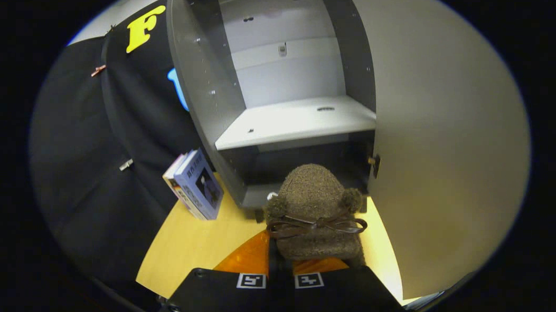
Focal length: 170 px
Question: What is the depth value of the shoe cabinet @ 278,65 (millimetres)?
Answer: 465

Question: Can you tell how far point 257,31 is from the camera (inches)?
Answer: 15.7

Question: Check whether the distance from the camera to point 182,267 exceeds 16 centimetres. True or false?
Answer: true

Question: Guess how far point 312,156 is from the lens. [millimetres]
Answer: 582

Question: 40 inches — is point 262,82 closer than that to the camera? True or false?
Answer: true

